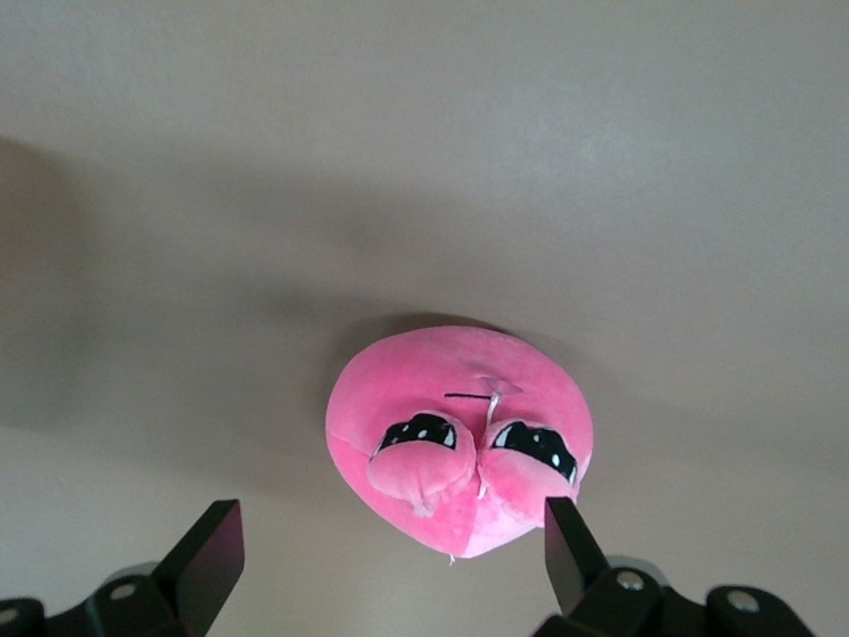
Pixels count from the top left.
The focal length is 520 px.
Robot self-check: advance 0.048 m in gripper direction; still short of the toy @ x=458, y=430?
[1] Yes
[2] No
1
Sideways adjustment for the toy @ x=458, y=430?
[1] left 0.028 m
[2] right 0.028 m
2
